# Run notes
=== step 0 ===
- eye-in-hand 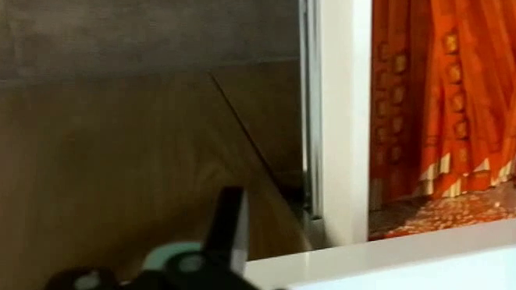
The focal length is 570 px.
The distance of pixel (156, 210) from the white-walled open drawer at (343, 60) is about 21 centimetres.
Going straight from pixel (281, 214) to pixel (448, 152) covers 17 centimetres.
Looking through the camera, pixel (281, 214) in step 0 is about 47 centimetres away.
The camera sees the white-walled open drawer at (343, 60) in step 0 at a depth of 41 centimetres.
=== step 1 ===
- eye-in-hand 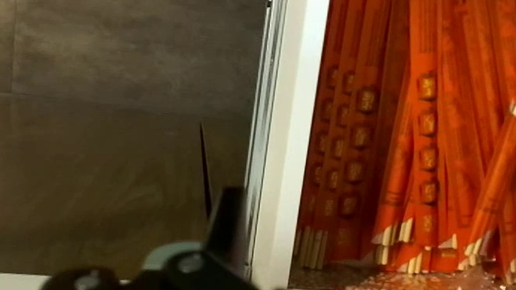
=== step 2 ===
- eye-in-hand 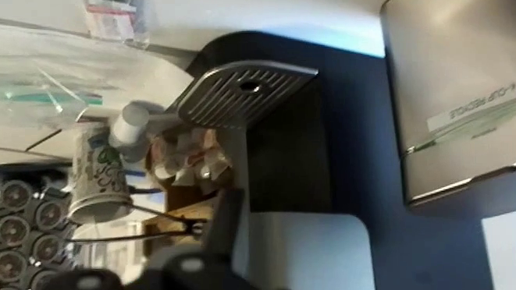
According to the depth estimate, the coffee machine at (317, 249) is 57 centimetres from the camera.
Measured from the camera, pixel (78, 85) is 71 centimetres away.
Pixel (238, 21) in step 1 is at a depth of 111 centimetres.
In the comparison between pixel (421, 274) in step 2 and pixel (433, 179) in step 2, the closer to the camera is pixel (433, 179) in step 2.
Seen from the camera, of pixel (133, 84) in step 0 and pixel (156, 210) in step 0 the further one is pixel (133, 84) in step 0.
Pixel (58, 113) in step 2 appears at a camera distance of 74 centimetres.
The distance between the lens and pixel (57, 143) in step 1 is 68 centimetres.
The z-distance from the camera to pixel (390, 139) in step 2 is 66 centimetres.
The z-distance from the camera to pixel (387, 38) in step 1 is 41 centimetres.
